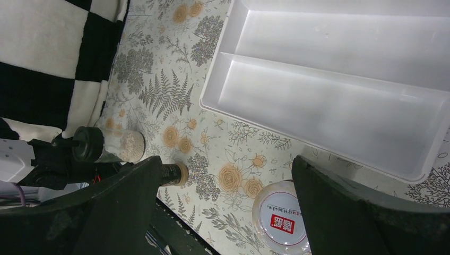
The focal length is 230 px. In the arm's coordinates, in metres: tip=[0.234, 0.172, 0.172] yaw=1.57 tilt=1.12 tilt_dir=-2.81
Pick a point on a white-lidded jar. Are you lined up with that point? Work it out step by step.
White-lidded jar: at (278, 224)
Where the gripper would land if lowered straight down: (302, 160)
Error right in the picture ≈ 0.005 m, after correcting for the viewing angle (in raw pixels, the point is left of the landing spot)
Error up in the picture ≈ -0.055 m
Picture right, in the arm's axes = (cos(yaw), sin(yaw)) = (cos(1.57), sin(1.57)) = (0.001, 1.000)
Picture up, in the arm's axes = (-sin(yaw), cos(yaw)) = (-1.000, 0.001)
Move = error right · picture right + error up · picture up = 0.005 · (0.001, 1.000) + (-0.055) · (-1.000, 0.001) = (0.055, 0.005) m
Goal = tip + move = (0.234, 0.172) + (0.055, 0.005) = (0.289, 0.177) m
Distance to move = √(0.055² + 0.005²) = 0.055 m
Lined up (within 0.02 m)? 0.055 ≥ 0.02, so no
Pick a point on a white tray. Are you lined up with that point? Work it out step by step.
White tray: at (328, 73)
Where the gripper would land if lowered straight down: (302, 160)
Error right in the picture ≈ 0.040 m
Error up in the picture ≈ 0.098 m
Picture right, in the arm's axes = (cos(yaw), sin(yaw)) = (cos(1.57), sin(1.57)) = (0.001, 1.000)
Picture up, in the arm's axes = (-sin(yaw), cos(yaw)) = (-1.000, 0.001)
Move = error right · picture right + error up · picture up = 0.040 · (0.001, 1.000) + 0.098 · (-1.000, 0.001) = (-0.098, 0.040) m
Goal = tip + move = (0.234, 0.172) + (-0.098, 0.040) = (0.136, 0.212) m
Distance to move = √((-0.098)² + 0.040²) = 0.106 m
Lined up (within 0.02 m)? 0.106 ≥ 0.02, so no
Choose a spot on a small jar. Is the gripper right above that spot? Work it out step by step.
Small jar: at (118, 143)
Where the gripper would land if lowered straight down: (302, 160)
Error right in the picture ≈ -0.359 m
Error up in the picture ≈ 0.037 m
Picture right, in the arm's axes = (cos(yaw), sin(yaw)) = (cos(1.57), sin(1.57)) = (0.001, 1.000)
Picture up, in the arm's axes = (-sin(yaw), cos(yaw)) = (-1.000, 0.001)
Move = error right · picture right + error up · picture up = -0.359 · (0.001, 1.000) + 0.037 · (-1.000, 0.001) = (-0.037, -0.359) m
Goal = tip + move = (0.234, 0.172) + (-0.037, -0.359) = (0.197, -0.187) m
Distance to move = √((-0.037)² + (-0.359)²) = 0.361 m
Lined up (within 0.02 m)? 0.361 ≥ 0.02, so no
